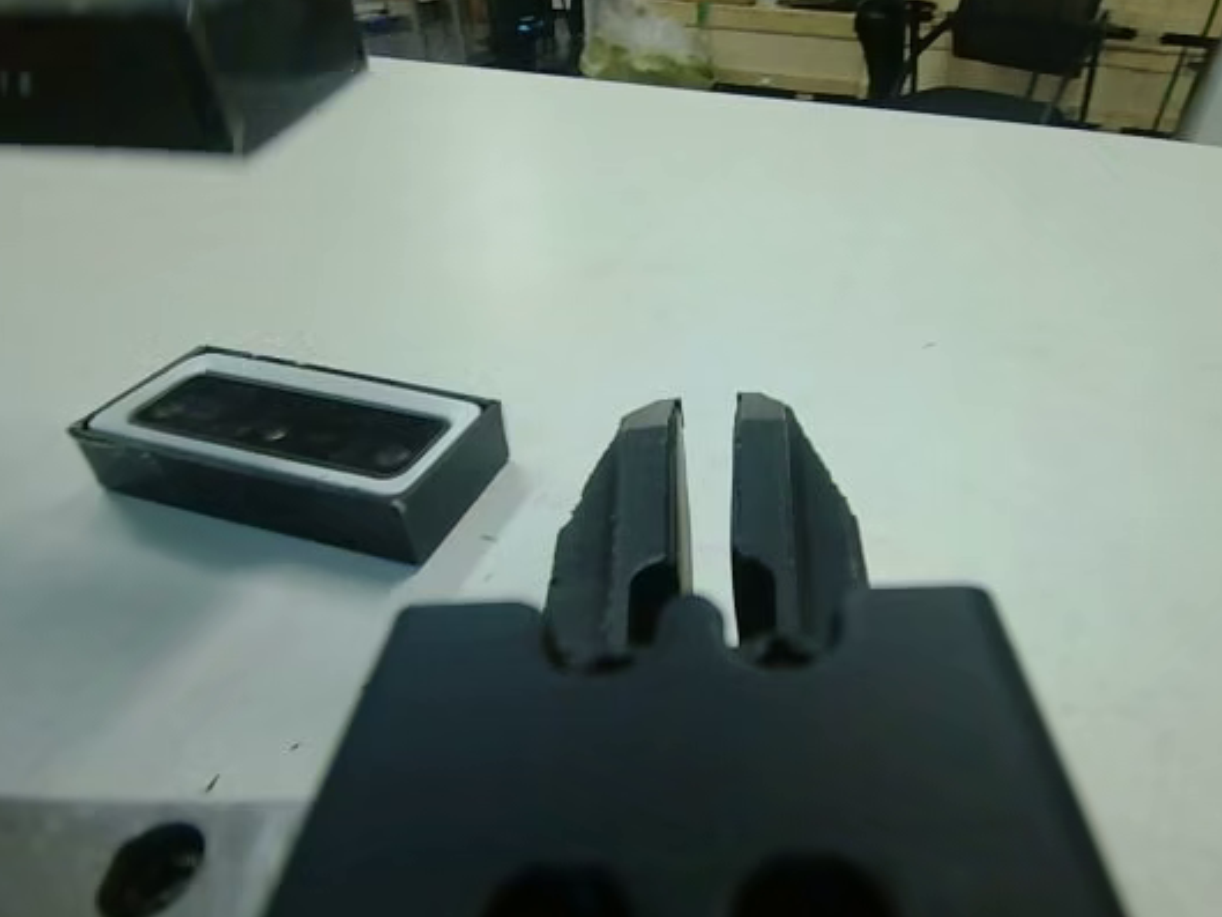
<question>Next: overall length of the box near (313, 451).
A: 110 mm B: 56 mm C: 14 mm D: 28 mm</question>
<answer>A</answer>
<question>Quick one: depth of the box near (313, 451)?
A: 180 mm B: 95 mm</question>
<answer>A</answer>
